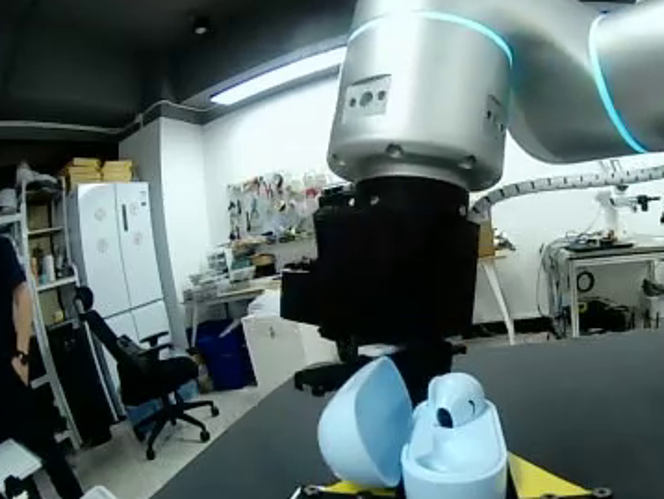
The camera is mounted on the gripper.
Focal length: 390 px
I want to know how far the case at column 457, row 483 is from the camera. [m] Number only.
0.07
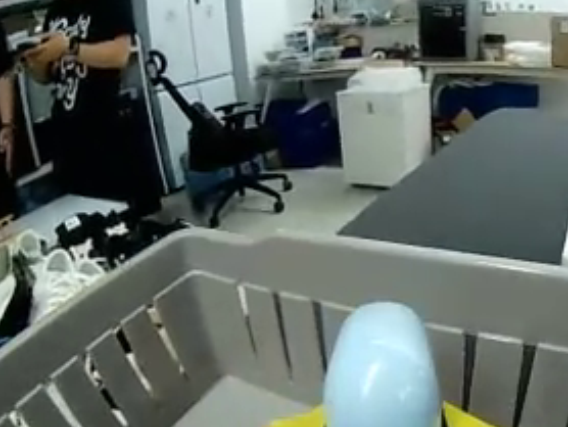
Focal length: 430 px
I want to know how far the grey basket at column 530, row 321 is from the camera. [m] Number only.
0.11
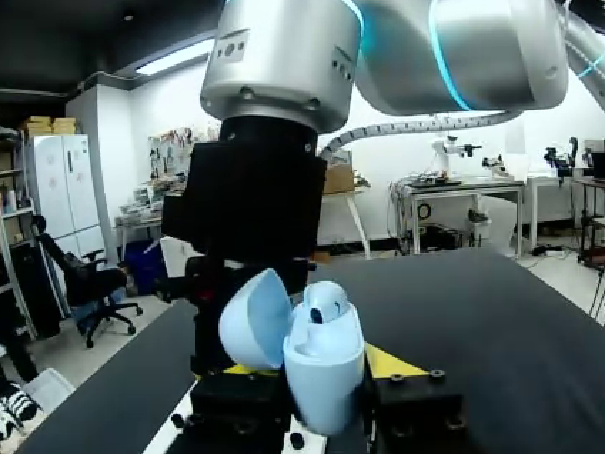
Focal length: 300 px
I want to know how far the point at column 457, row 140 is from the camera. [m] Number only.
2.57
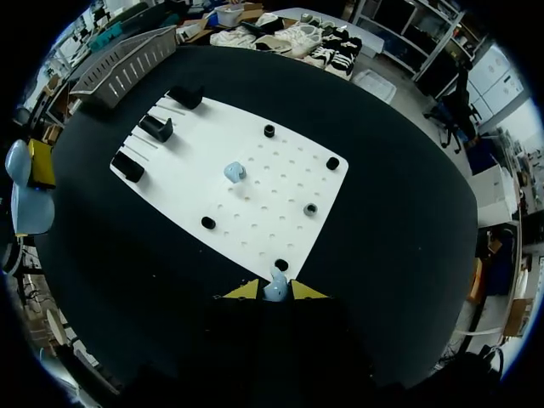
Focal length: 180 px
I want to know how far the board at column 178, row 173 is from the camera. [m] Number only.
0.18
